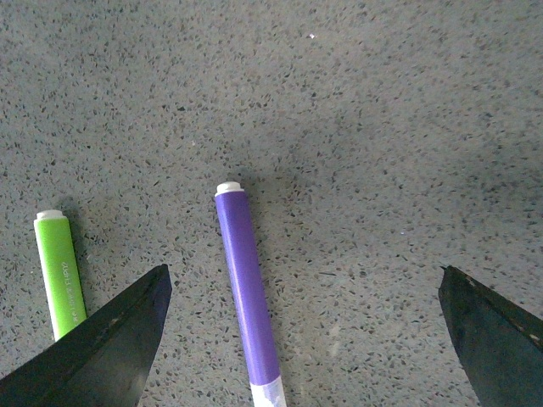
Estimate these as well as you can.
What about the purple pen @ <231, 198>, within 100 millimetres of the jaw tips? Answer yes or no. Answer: Yes.
